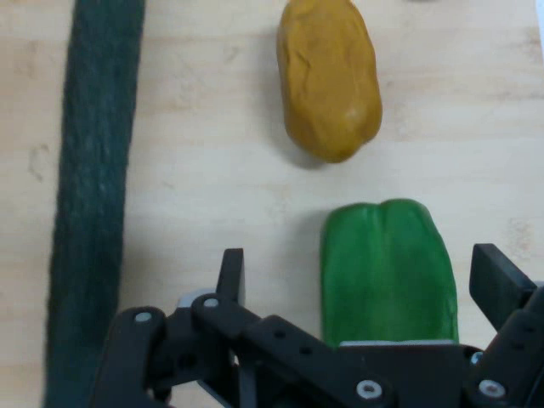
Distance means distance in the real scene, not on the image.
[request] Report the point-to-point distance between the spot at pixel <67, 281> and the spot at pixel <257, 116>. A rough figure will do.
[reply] 140mm
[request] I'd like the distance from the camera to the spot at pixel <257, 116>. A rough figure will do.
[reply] 310mm
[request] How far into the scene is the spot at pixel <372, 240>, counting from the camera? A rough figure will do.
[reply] 248mm
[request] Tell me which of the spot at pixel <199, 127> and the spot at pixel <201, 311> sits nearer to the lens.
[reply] the spot at pixel <201, 311>
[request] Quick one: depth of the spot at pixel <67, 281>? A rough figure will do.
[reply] 260mm
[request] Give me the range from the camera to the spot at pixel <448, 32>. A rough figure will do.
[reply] 321mm
